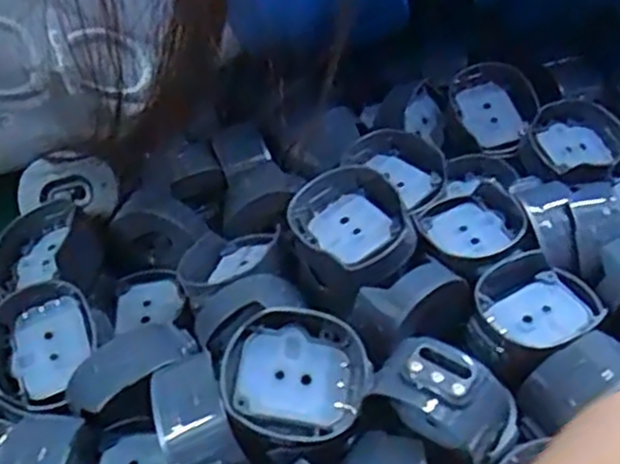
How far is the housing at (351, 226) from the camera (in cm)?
17.5
